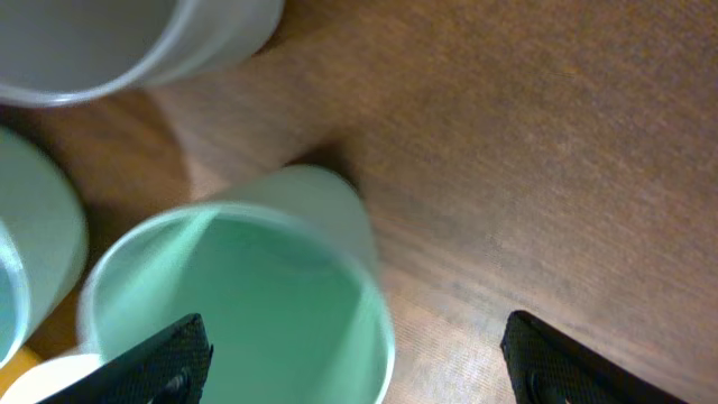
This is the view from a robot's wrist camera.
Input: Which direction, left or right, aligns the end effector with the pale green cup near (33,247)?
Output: Easy: left.
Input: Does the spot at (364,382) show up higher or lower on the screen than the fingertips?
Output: In the camera image, the spot at (364,382) appears lower than the fingertips.
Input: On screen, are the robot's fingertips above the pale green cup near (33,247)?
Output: No.
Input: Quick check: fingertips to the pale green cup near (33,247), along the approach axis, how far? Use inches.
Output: 1.9 inches forward.
